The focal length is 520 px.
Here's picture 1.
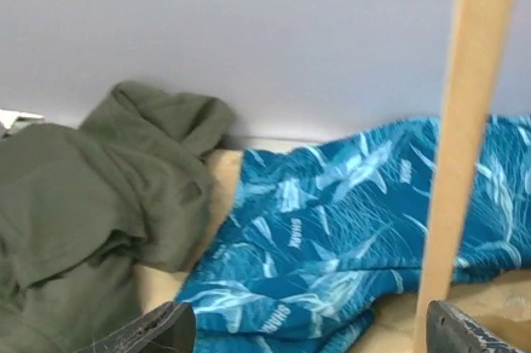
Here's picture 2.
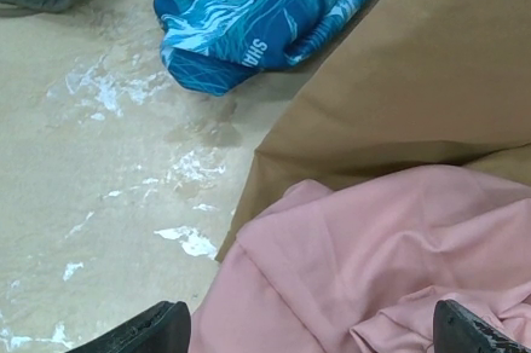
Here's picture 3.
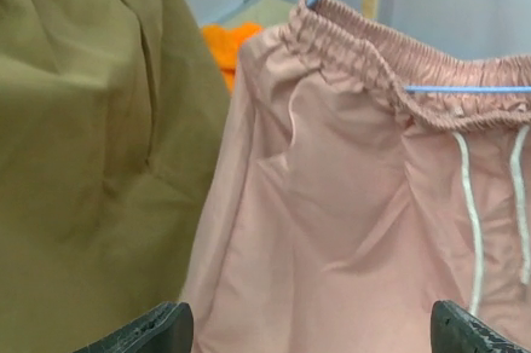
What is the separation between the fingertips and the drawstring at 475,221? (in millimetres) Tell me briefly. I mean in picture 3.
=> Around 252 mm, I'd say.
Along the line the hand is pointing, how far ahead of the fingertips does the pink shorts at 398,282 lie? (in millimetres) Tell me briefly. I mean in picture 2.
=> 71 mm.
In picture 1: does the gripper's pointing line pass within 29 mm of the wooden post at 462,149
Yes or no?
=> No.
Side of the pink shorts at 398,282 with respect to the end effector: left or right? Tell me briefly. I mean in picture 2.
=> Right for the pink shorts at 398,282.
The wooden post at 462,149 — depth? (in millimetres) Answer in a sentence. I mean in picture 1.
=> It's about 159 mm away.
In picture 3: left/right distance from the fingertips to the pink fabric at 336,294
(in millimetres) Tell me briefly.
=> About 8 mm to the right.
